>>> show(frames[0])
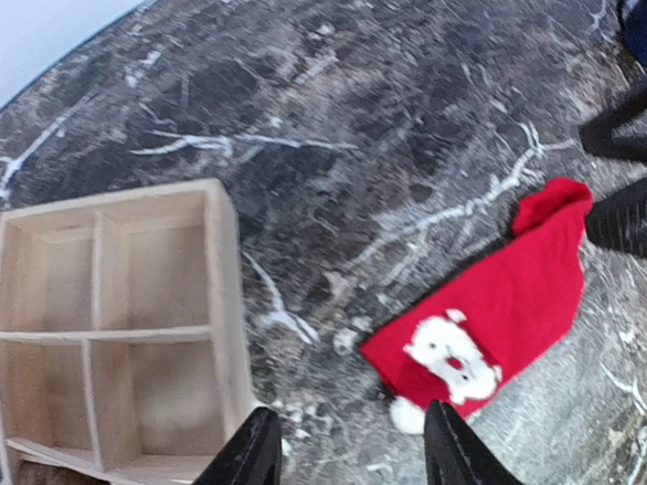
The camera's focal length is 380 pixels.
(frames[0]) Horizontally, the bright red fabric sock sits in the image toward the right.
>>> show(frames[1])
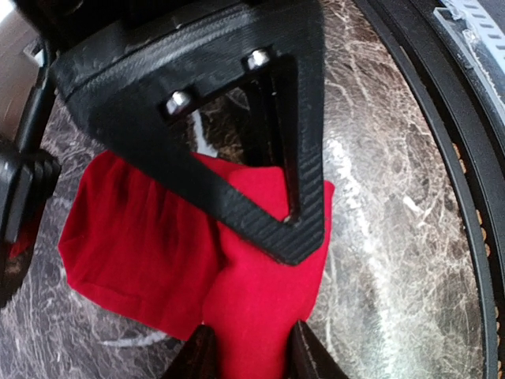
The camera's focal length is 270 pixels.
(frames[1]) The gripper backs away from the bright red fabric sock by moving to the right.
